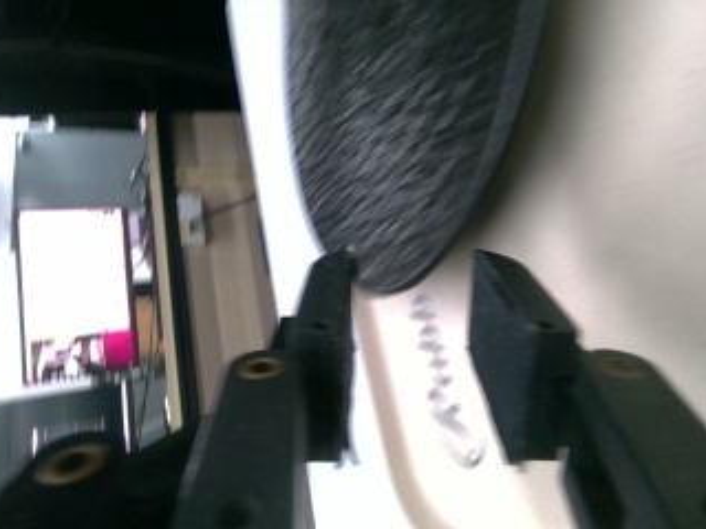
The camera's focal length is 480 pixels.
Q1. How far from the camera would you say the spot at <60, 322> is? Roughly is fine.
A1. 1.65 m

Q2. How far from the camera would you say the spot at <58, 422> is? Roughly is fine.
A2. 1.56 m

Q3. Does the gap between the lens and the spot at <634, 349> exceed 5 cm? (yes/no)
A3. yes

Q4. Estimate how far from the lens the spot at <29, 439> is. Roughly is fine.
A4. 1.52 m

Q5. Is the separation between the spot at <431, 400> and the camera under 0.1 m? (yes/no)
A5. no

